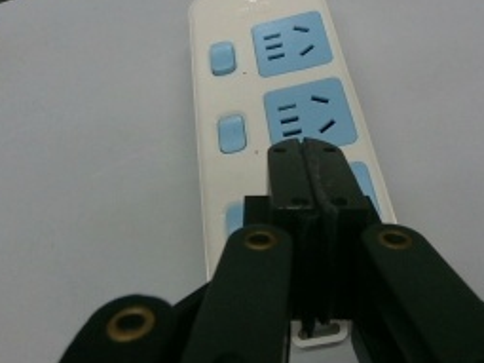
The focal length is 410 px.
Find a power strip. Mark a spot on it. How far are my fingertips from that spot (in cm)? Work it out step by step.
Where the fingertips would meet: at (302, 172), depth ≈ 11.4 cm
Power strip: at (283, 97), depth ≈ 17.8 cm
Ahead = object depth − fingertip depth = 17.8 − 11.4 = 6.4 cm
Right of the fingertips ≈ -0.3 cm
Down from the fingertips ≈ -2.8 cm
Total distance = √(ahead² + right² + down²) = √(6.4² + (-0.3)² + (-2.8)²) = 7.0 cm
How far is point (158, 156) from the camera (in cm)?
21.0
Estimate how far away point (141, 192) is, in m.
0.20
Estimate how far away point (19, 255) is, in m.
0.20
